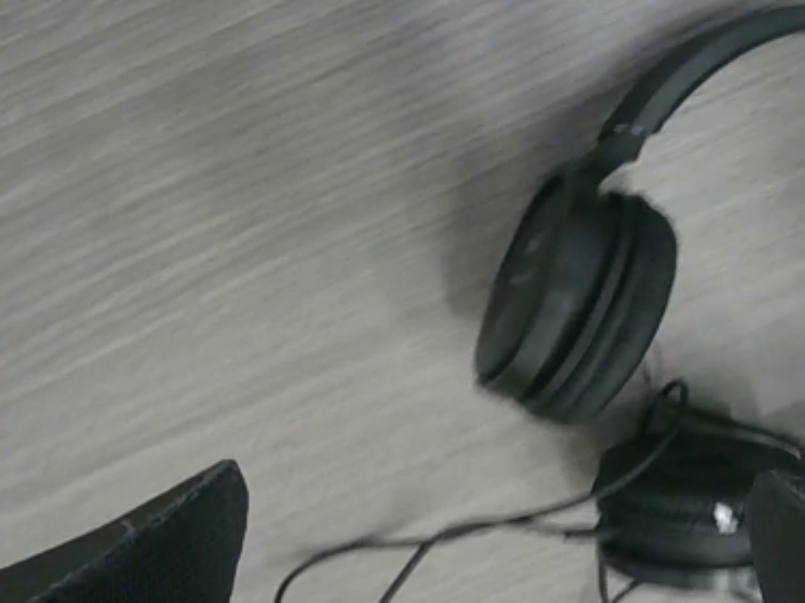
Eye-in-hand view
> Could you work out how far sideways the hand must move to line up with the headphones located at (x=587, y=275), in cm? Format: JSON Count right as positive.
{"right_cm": 1.9}
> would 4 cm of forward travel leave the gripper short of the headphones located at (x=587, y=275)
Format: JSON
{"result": true}
